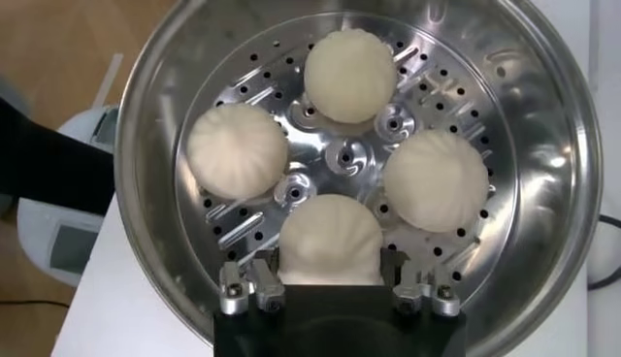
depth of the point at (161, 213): 8.8 in
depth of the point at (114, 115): 41.2 in
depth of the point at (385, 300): 6.0 in
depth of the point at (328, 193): 10.2 in
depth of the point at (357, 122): 10.6 in
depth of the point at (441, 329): 5.3 in
